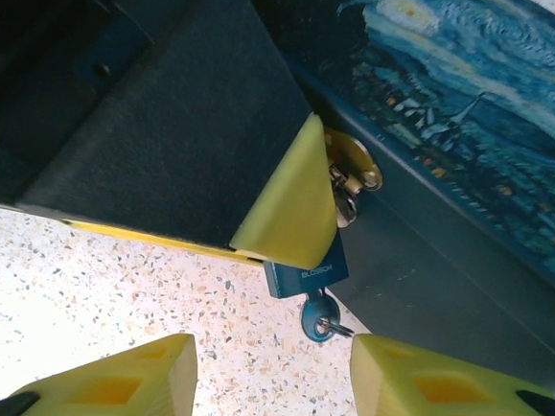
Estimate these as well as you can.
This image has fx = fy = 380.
Operator: What's the distance to pixel (301,204) from the camera position?
Robot: 88 millimetres.
Operator: What's the distance to the small dark blue padlock at (307,275) from the camera position?
Robot: 106 millimetres.
Operator: What's the distance to the key at (321,320) from the camera position?
Robot: 109 millimetres.
Operator: What's the distance to pixel (185,209) from the camera position?
Robot: 70 millimetres.
Operator: What's the distance to pixel (104,392) from the camera position?
Robot: 72 millimetres.
Operator: What's the distance to pixel (11,136) from the camera position?
Robot: 65 millimetres.
Operator: Who's closer to the camera, pixel (194,353) or pixel (129,382)?
Robot: Pixel (129,382).
